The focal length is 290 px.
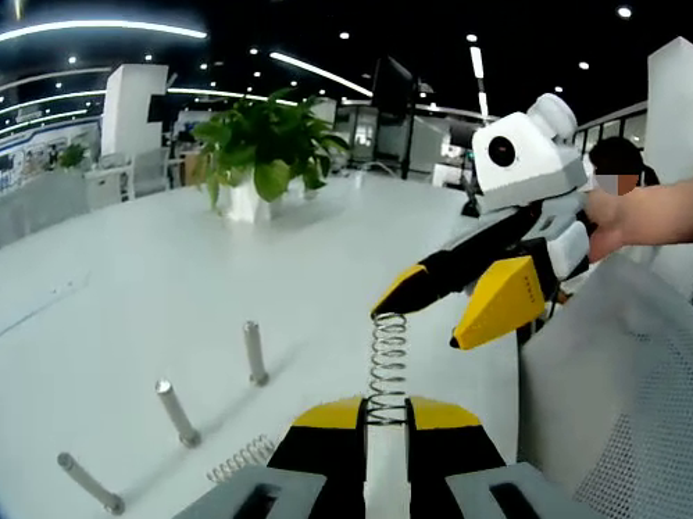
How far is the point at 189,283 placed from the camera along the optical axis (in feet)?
1.21

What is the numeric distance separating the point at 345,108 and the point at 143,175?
4370mm

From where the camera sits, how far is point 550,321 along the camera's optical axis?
0.862 feet

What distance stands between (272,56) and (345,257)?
17.675ft

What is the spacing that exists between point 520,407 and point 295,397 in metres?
0.20

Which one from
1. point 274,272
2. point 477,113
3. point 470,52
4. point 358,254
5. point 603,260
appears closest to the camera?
point 603,260

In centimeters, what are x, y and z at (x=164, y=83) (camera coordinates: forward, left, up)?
(372.9, 326.8, 306.5)

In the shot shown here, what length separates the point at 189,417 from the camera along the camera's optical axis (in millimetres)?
181

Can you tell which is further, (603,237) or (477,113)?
(477,113)

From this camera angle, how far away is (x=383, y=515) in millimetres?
126

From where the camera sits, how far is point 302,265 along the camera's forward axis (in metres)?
0.46

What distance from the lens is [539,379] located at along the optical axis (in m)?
0.22

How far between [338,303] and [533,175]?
264mm

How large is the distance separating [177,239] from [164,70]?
532.3 centimetres

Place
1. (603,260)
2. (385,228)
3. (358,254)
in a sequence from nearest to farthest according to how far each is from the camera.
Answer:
(603,260) → (358,254) → (385,228)

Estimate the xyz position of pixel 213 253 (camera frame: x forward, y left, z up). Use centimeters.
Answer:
(47.3, 23.1, 1.3)

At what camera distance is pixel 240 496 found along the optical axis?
4.9cm

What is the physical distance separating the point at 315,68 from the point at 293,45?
836 millimetres

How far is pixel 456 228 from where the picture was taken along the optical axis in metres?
0.77

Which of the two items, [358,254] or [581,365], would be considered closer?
[581,365]

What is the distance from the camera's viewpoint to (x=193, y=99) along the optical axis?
4451 millimetres

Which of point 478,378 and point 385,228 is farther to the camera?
point 385,228

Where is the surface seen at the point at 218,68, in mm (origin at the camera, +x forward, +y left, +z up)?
(4398, 2550, 3655)
